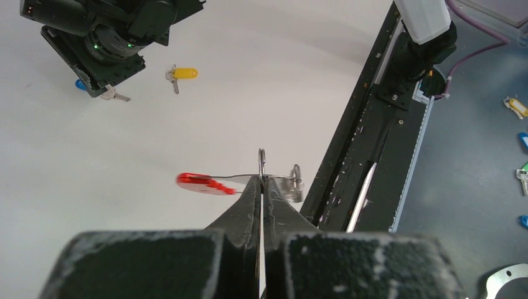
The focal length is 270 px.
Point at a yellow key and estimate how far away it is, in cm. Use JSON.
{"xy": [182, 73], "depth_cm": 51.2}
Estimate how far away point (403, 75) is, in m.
0.554
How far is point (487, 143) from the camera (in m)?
0.540
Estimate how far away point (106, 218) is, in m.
0.412
